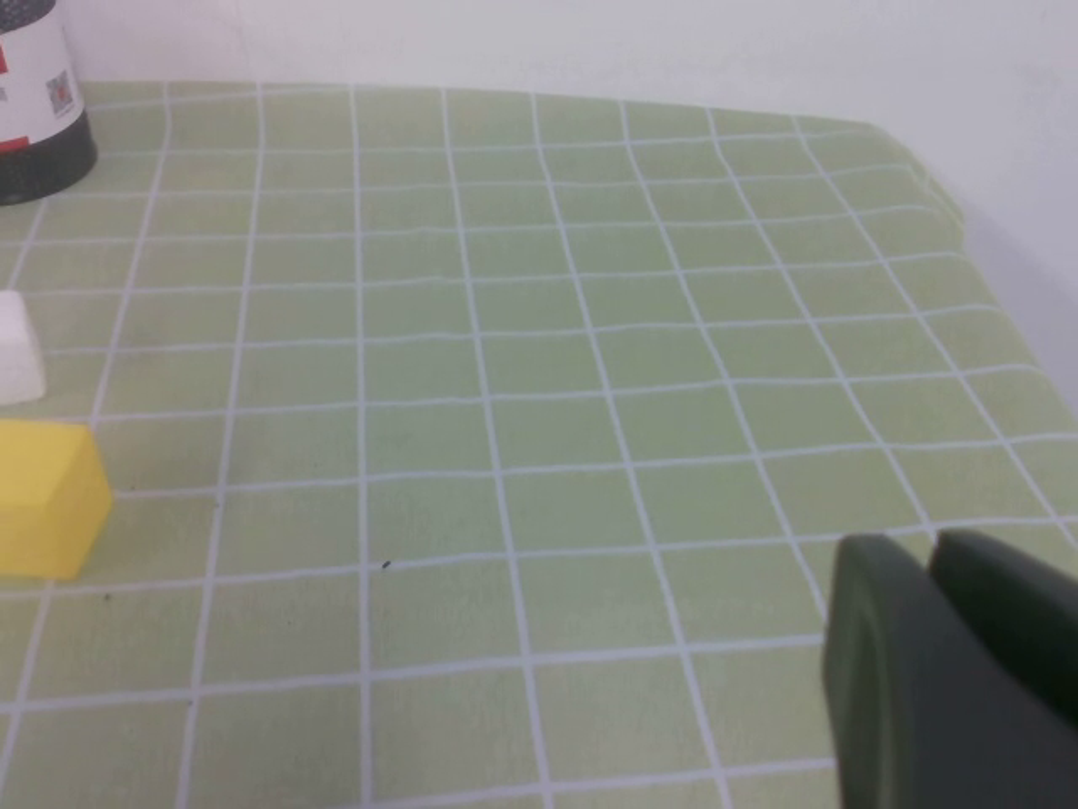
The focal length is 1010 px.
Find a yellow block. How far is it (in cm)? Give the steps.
Pixel: (49, 498)
Opposite edges: (56, 423), (56, 578)
Apparent span = 578 - 423 = 155 px
Physical span ≈ 4.8 cm
Distance from the camera = focal length · physical span / apparent span = 1010 · 4.8 / 155 = 31.3 cm
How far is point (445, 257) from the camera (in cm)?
46.9
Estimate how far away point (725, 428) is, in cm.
39.7
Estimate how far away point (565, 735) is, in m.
0.294
